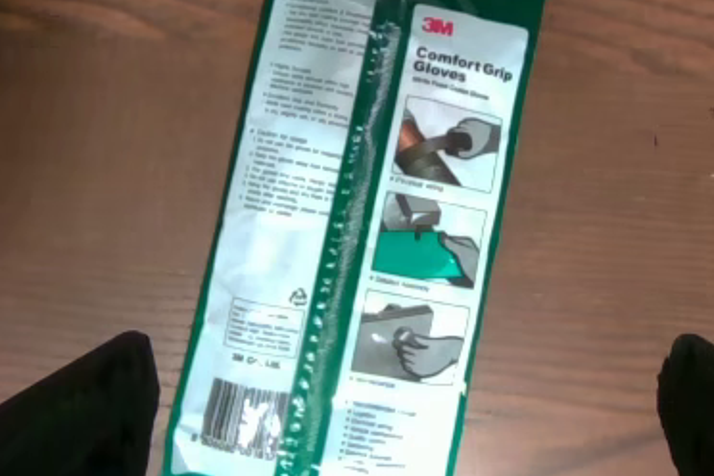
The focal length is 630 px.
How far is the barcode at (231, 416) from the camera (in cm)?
28.3
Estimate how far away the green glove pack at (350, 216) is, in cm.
29.7
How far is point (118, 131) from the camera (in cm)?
29.7
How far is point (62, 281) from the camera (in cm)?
28.9
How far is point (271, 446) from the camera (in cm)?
27.8
